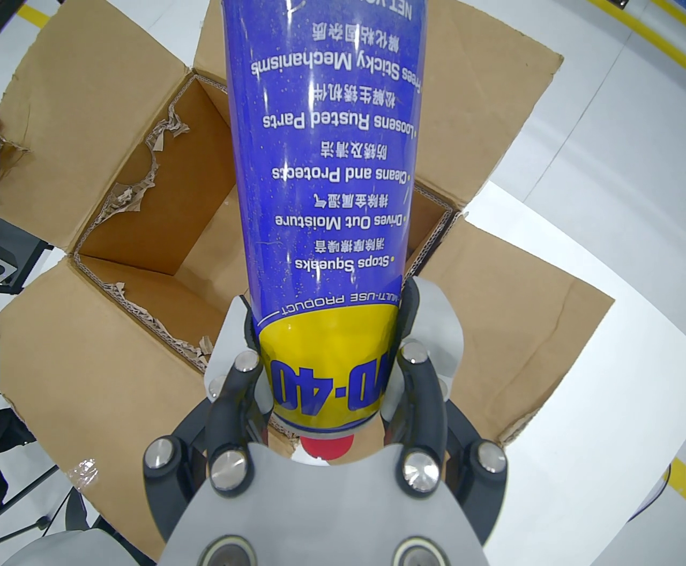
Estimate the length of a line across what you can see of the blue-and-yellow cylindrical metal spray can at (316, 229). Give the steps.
Real span ≈ 5.6 cm
Endpoints: (241, 229), (408, 229)
Apparent span = 408 − 241 = 167 px
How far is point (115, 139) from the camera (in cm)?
23.9
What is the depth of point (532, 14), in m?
1.070
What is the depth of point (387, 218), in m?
0.080
